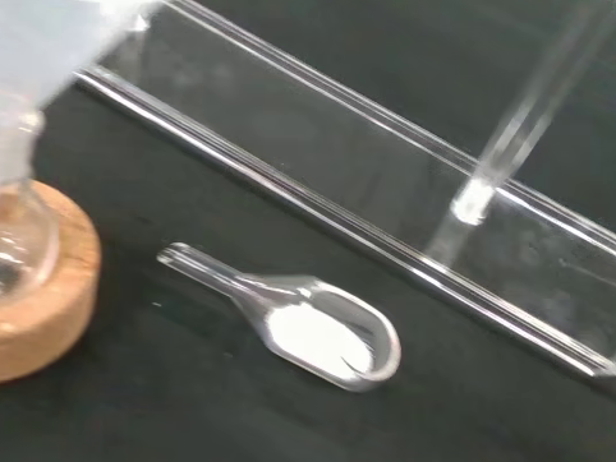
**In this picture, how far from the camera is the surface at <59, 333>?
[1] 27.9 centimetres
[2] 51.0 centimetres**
[1]

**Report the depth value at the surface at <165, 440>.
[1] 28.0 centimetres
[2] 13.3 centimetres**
[1]

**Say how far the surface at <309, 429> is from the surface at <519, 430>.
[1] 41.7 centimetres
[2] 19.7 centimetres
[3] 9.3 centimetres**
[3]

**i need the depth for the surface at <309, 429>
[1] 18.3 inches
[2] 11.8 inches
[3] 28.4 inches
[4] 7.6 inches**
[2]

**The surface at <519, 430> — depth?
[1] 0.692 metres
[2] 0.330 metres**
[2]

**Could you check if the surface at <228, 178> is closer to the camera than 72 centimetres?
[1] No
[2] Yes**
[2]

